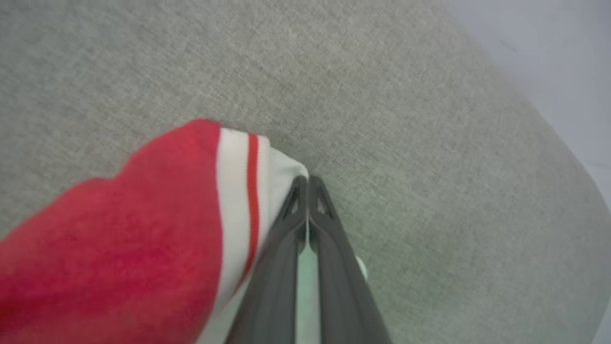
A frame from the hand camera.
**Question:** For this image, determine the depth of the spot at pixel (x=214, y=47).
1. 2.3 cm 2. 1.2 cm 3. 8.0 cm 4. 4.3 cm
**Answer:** 3

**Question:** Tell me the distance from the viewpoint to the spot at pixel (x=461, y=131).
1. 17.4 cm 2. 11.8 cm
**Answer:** 2

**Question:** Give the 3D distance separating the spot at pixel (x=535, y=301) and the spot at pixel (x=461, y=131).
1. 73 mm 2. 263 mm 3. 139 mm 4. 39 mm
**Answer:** 3

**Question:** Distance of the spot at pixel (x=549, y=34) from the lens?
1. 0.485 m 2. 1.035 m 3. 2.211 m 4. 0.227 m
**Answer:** 4

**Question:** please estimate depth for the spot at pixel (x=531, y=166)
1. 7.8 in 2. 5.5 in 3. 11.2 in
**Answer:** 2

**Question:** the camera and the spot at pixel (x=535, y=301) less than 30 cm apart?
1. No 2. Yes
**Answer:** 2

